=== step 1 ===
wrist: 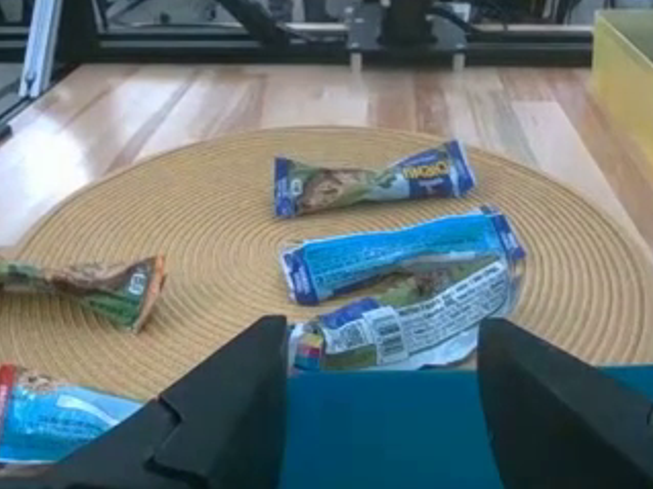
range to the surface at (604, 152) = 20.6in
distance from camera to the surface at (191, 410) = 2.8in
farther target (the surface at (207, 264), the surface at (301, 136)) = The surface at (301, 136)
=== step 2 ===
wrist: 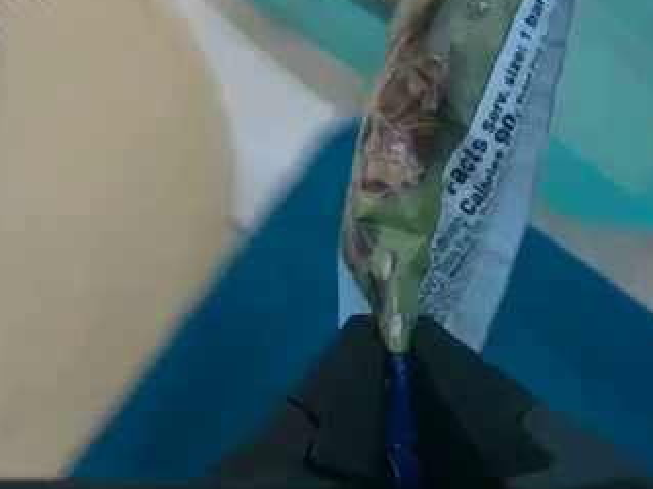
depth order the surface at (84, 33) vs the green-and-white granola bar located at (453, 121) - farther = The surface at (84, 33)
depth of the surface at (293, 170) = 12.1in
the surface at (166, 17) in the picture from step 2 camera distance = 12.6in
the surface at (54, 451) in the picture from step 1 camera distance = 9.7in
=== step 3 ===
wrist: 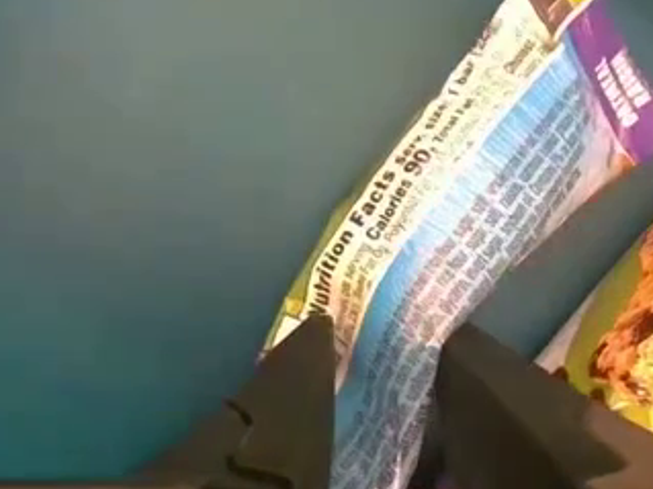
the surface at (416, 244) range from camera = 4.3in
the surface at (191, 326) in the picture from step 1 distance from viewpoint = 13.3in
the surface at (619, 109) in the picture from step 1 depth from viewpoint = 22.7in
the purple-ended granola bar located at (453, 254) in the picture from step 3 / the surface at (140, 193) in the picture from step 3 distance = 2.3in
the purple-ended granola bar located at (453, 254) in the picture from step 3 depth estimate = 4.3in
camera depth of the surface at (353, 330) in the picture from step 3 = 4.4in
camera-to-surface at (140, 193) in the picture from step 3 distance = 4.8in
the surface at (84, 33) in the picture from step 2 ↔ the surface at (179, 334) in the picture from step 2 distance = 6.1in
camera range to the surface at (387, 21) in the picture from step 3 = 4.9in
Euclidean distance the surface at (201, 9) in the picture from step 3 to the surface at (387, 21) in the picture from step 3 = 1.4in
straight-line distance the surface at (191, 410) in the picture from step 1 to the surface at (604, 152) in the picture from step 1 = 20.4in
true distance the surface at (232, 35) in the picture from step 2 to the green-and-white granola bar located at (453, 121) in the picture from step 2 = 9.6in
